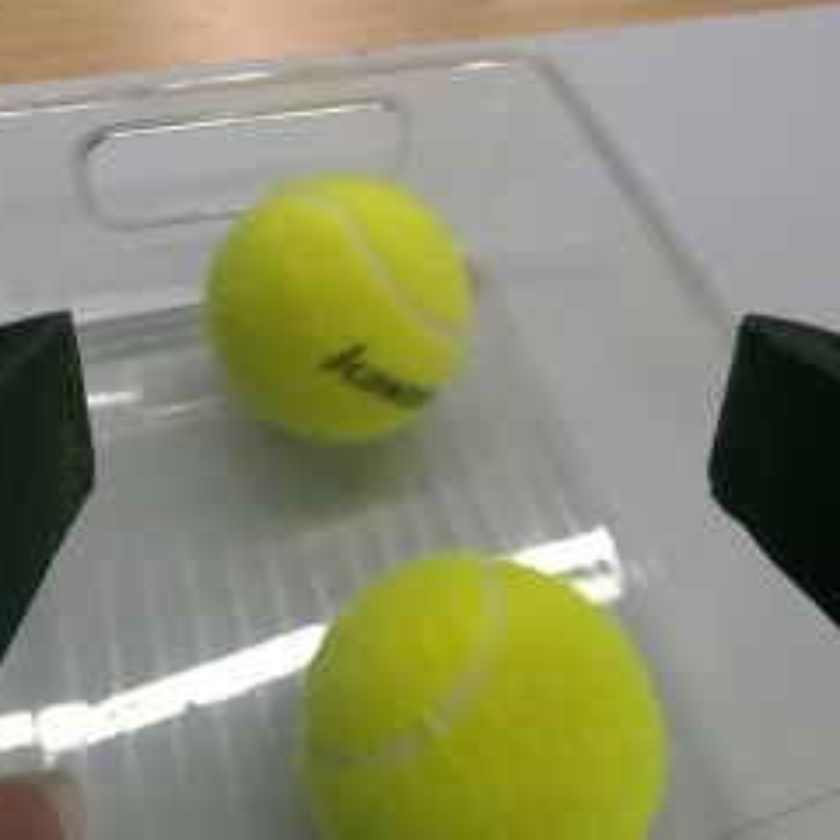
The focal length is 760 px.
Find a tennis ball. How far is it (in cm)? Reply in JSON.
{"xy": [334, 292], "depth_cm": 16.7}
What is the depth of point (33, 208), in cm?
20.4
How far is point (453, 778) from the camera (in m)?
0.12
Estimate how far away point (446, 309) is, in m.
0.18
